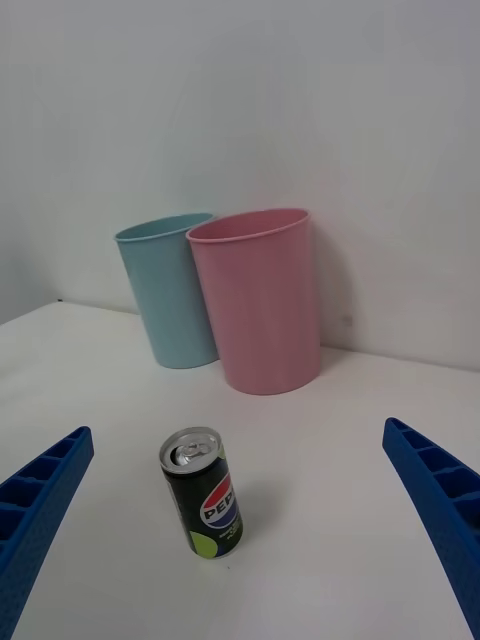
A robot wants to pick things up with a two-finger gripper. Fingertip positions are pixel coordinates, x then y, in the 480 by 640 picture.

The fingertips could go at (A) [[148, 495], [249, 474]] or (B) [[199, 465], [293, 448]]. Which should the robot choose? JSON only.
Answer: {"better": "A", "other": "finger_hits_object"}

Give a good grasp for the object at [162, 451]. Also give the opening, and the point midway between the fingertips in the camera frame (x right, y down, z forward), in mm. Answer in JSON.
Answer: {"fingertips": [[155, 491], [239, 460]], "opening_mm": 74, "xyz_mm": [-32, 128, 330]}

